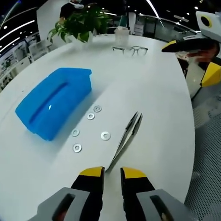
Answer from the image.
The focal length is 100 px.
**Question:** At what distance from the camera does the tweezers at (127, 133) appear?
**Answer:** 15.7cm.

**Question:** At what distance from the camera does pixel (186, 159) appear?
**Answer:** 11.6cm.

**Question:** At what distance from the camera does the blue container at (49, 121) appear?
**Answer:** 13.5cm.

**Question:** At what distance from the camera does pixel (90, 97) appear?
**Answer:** 21.6cm.

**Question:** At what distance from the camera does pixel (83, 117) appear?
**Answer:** 18.3cm.

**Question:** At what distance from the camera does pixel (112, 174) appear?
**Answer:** 11.6cm.

